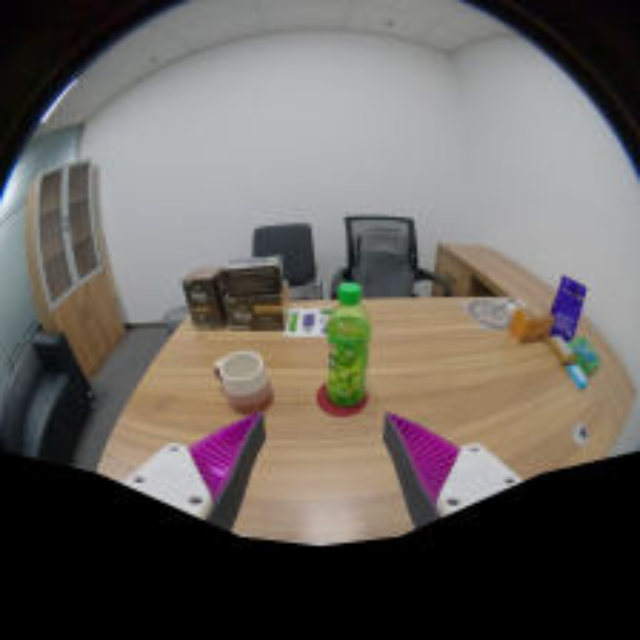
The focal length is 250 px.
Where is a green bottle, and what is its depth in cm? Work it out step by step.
Pixel: (350, 324)
Edge pixels: (330, 344), (367, 344)
Size in pixels = 367 - 330 = 37 px
True size ~ 5.2 cm
Distance = focal length * true size / size in pixels = 250 * 5.2 / 37 = 35.1 cm
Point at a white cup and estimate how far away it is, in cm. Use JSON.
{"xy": [244, 381], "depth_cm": 35.5}
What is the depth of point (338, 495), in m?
0.265
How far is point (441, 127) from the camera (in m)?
1.245
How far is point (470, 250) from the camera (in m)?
1.280
